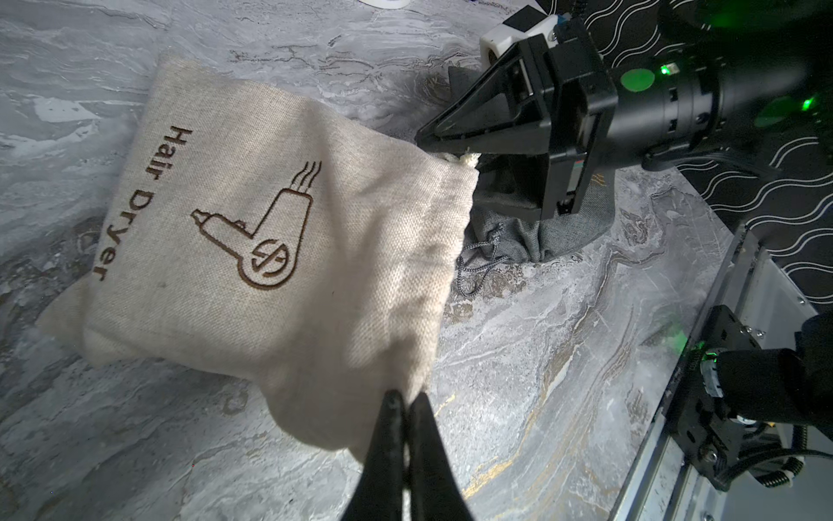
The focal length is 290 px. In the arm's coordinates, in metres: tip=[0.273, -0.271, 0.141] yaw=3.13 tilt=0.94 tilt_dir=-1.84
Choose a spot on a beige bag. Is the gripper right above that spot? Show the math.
Beige bag: at (282, 239)
Going straight down, the gripper lands at: (350, 399)
Error right in the picture ~ -0.056 m
Error up in the picture ~ 0.083 m
Picture right, in the arm's axes = (cos(yaw), sin(yaw)) = (cos(3.13), sin(3.13)) = (-1.000, 0.012)
Picture up, in the arm's axes = (-sin(yaw), cos(yaw)) = (-0.012, -1.000)
Move = error right * picture right + error up * picture up = -0.056 * (-1.000, 0.012) + 0.083 * (-0.012, -1.000) = (0.055, -0.084) m
Target = tip + move = (0.273, -0.271) + (0.055, -0.084) = (0.328, -0.355) m
Length of the move = sqrt(0.055**2 + (-0.084)**2) = 0.100 m
Lined up (within 0.02 m)? 0.100 >= 0.02, so no
